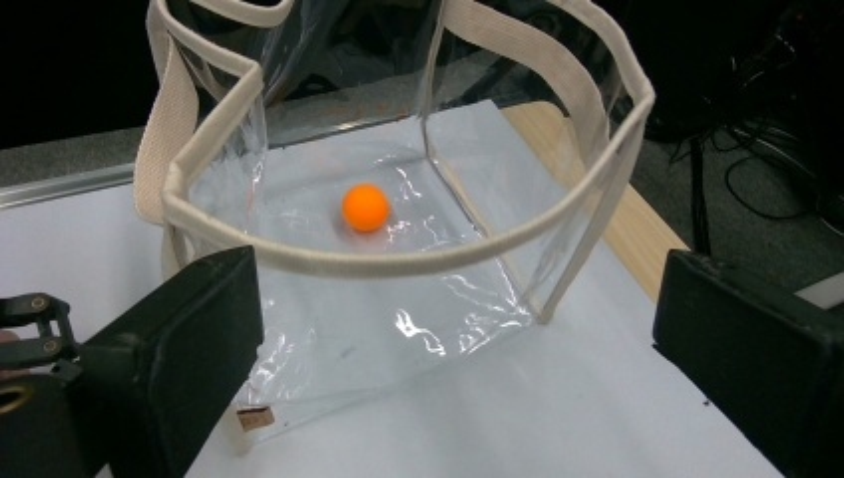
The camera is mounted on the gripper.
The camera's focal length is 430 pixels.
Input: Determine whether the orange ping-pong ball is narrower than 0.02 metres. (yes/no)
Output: no
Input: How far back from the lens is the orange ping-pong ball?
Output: 0.375 metres
